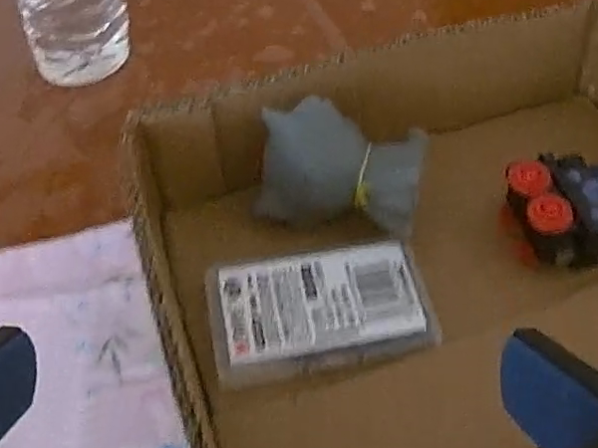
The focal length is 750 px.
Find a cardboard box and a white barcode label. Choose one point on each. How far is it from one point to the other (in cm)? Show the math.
Cardboard box: at (402, 446), depth ≈ 25.6 cm
White barcode label: at (290, 307), depth ≈ 29.1 cm
Offset across the image ≈ 6.2 cm
Depth offset = 29.1 - 25.6 = 3.5 cm
Distance = √(offset across the image² + depth offset²) = √(6.2² + 3.5²) = 7.1 cm
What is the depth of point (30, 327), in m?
0.317
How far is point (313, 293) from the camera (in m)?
0.295
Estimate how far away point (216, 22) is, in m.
0.483
